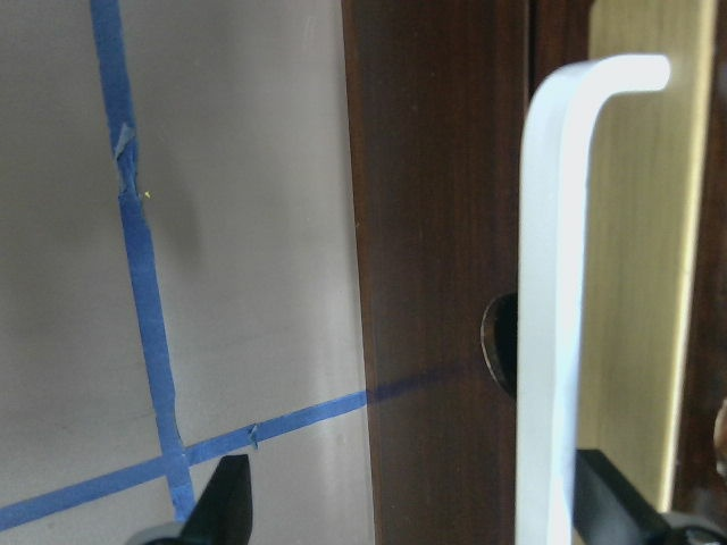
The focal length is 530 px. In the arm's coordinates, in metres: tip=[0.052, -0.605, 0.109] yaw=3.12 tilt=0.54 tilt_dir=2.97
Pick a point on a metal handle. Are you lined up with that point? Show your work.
Metal handle: pixel (558, 307)
Where the gripper would land: (274, 355)
Offset right in the image ≈ 0.010 m
Offset up in the image ≈ 0.057 m
Image right, in the arm's axes = (cos(yaw), sin(yaw)) = (cos(3.12), sin(3.12)) = (-1.000, 0.022)
Image up, in the arm's axes = (-sin(yaw), cos(yaw)) = (-0.022, -1.000)
Move = offset right * image right + offset up * image up = 0.010 * (-1.000, 0.022) + 0.057 * (-0.022, -1.000) = (-0.011, -0.057) m
Target = tip + move = (0.052, -0.605) + (-0.011, -0.057) = (0.041, -0.662) m
Distance to move = sqrt((-0.011)^2 + (-0.057)^2) = 0.058 m
Lined up (within 0.02 m)? 0.058 >= 0.02, so no
